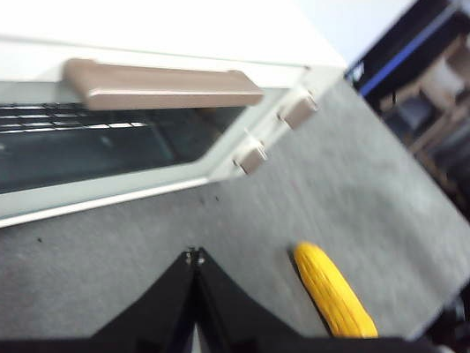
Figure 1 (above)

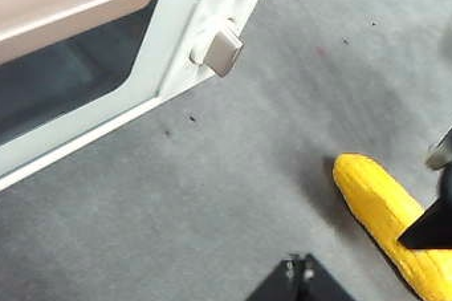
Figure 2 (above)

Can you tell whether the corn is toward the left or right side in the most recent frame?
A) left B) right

B

